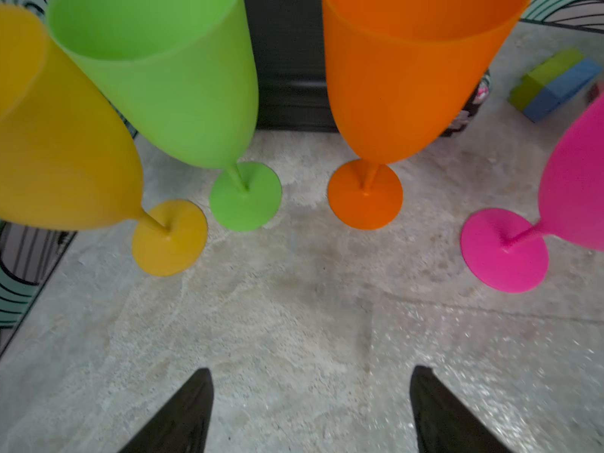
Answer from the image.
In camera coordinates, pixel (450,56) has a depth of 8.9 centimeters.
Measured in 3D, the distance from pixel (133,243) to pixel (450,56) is 28.4 centimeters.
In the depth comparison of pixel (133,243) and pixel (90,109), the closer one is pixel (90,109).
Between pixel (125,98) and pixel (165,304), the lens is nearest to pixel (125,98).
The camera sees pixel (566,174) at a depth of 12.6 centimeters.
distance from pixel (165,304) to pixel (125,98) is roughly 17.7 centimeters
